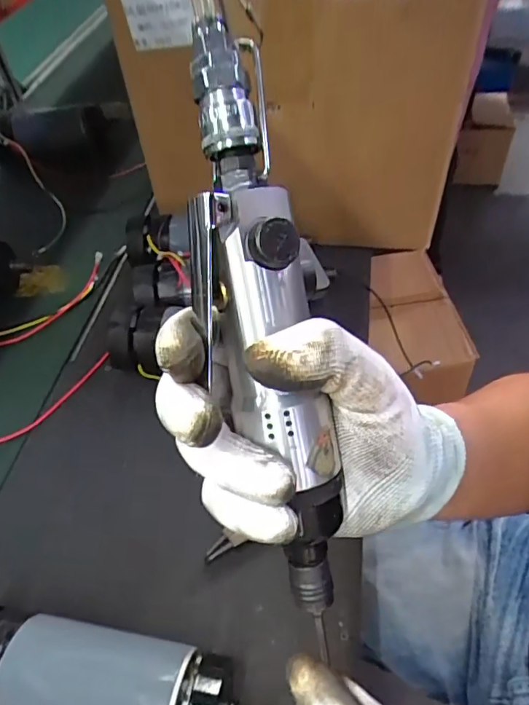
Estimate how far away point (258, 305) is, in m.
0.183
